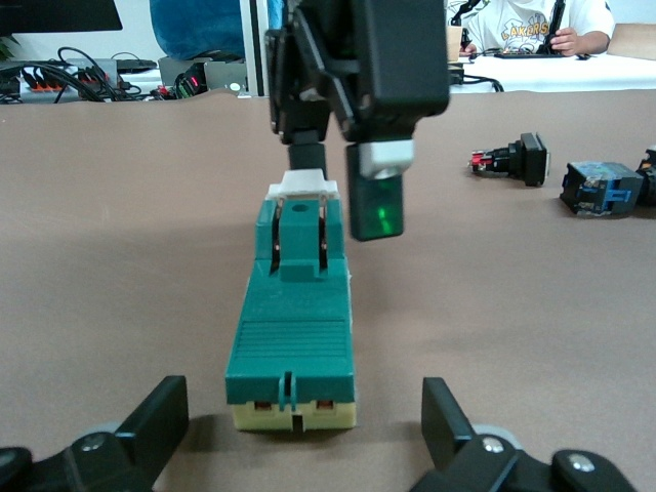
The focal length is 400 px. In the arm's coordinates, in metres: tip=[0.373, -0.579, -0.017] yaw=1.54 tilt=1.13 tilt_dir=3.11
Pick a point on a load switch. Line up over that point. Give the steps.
Load switch: pixel (293, 326)
Going straight down, the gripper lands at: (306, 400)
Error right in the picture: about -0.003 m
Error up in the picture: about 0.004 m
Picture right, in the arm's axes = (cos(yaw), sin(yaw)) = (cos(1.54), sin(1.54)) = (0.031, 1.000)
Picture up, in the arm's axes = (-sin(yaw), cos(yaw)) = (-1.000, 0.031)
Move = error right * picture right + error up * picture up = -0.003 * (0.031, 1.000) + 0.004 * (-1.000, 0.031) = (-0.004, -0.003) m
Target = tip + move = (0.373, -0.579) + (-0.004, -0.003) = (0.369, -0.582) m
Distance to move = sqrt((-0.004)^2 + (-0.003)^2) = 0.005 m
Lined up before moving (within 0.02 m)? 0.005 < 0.02, so yes
